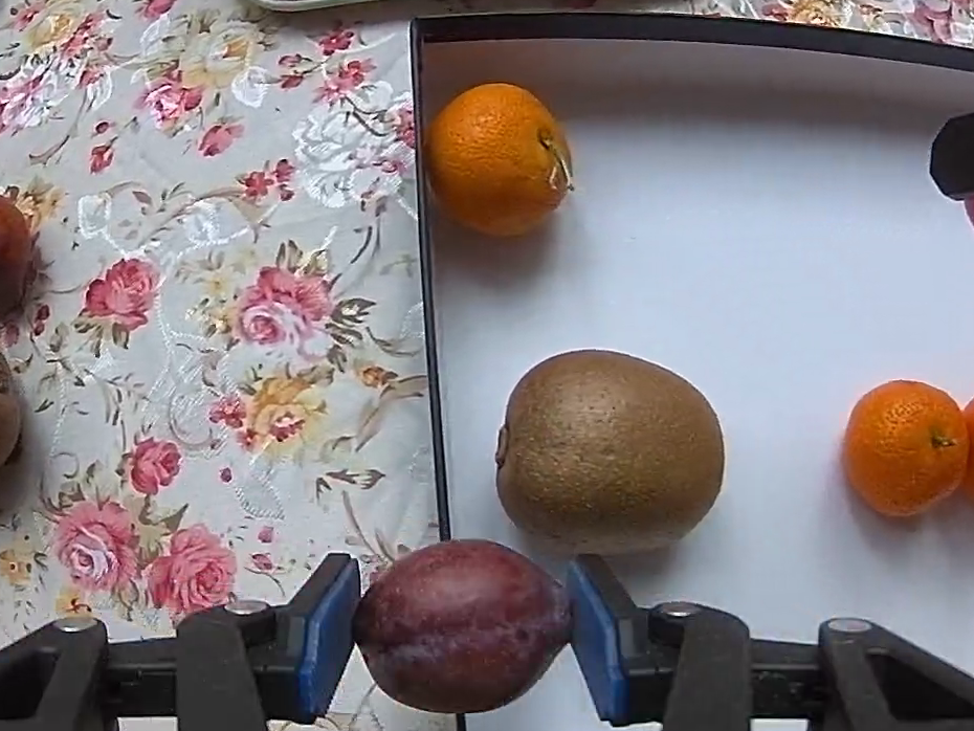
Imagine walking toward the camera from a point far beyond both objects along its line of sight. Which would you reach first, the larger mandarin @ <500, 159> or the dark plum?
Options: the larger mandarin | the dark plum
the larger mandarin
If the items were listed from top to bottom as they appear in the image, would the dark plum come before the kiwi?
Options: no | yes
no
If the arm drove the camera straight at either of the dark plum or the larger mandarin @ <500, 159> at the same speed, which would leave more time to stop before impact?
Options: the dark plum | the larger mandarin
the larger mandarin
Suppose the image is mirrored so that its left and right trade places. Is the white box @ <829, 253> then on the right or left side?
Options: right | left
left
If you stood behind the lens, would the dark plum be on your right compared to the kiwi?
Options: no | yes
no
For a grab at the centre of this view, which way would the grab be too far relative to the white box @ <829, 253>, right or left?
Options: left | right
left
